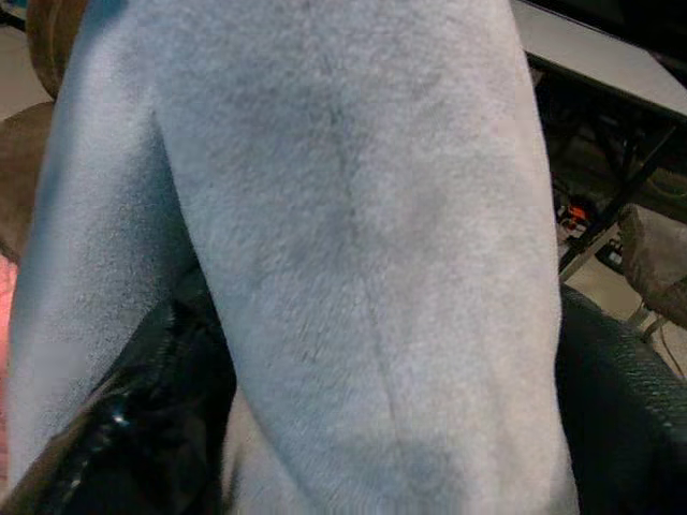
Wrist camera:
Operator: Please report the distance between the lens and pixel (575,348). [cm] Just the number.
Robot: 6.7
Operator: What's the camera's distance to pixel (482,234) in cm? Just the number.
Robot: 6.0
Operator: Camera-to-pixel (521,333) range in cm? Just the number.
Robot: 6.4
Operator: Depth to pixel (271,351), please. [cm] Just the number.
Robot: 6.4
